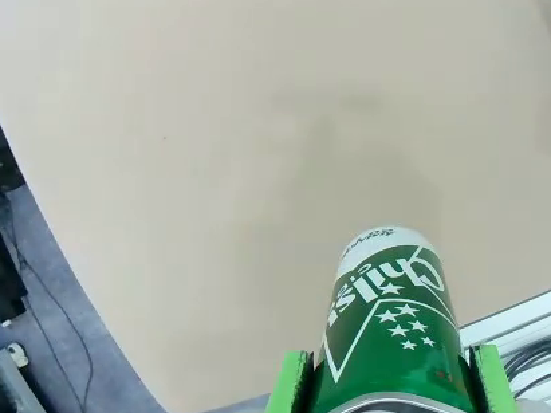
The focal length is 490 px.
(1) distance camera point (476, 378)
Solution: 118 mm
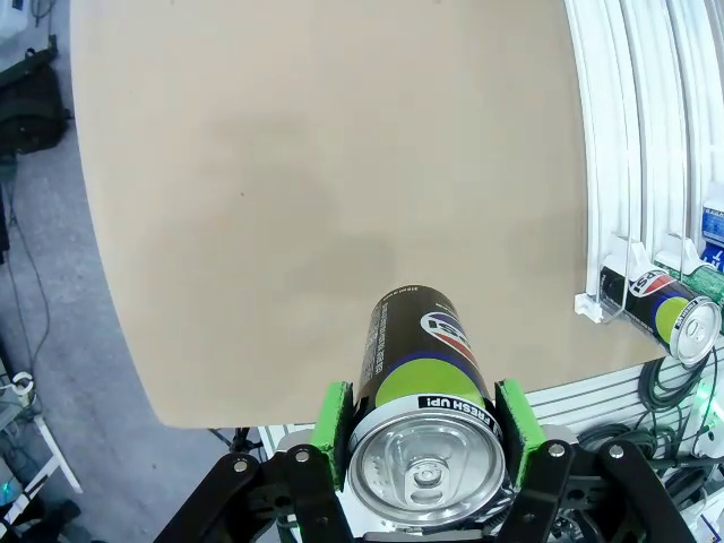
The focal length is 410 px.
(2) distance camera point (381, 98)
Solution: 328 mm
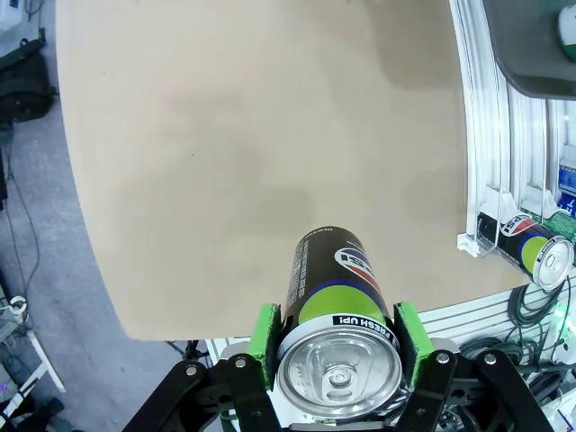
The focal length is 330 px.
(3) distance camera point (99, 222)
Solution: 380 mm
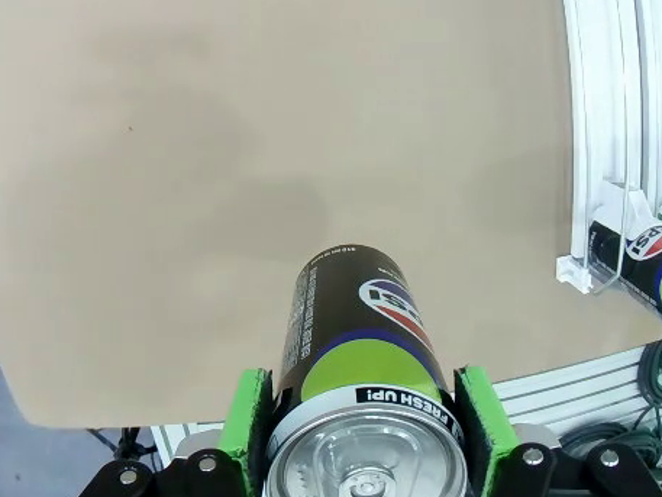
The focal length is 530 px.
(4) distance camera point (216, 22)
Solution: 322 mm
